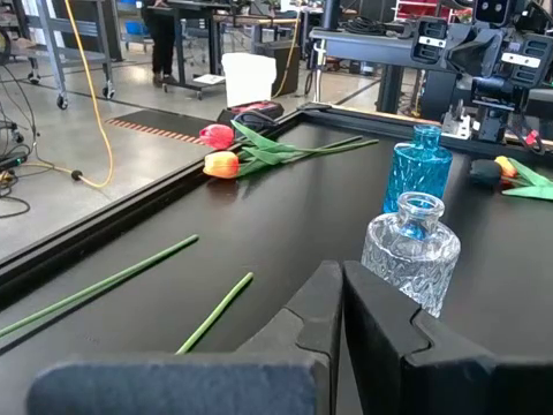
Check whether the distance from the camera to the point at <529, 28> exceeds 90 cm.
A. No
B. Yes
A
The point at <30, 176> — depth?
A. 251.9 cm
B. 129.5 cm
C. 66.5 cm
A
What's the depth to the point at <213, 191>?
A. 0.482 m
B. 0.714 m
A
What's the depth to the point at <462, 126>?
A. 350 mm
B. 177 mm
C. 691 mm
C
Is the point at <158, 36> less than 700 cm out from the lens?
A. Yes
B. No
A
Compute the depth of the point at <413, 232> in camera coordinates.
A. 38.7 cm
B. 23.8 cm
B
